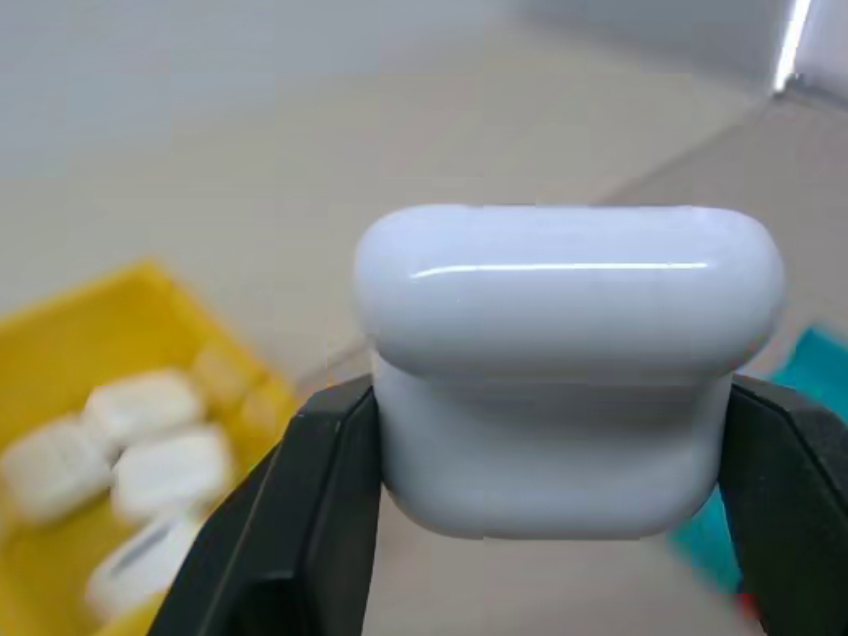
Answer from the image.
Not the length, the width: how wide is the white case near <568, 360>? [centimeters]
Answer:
That'd be about 4.5 cm.
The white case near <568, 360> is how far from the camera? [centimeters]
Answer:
I'd say 7.4 cm.
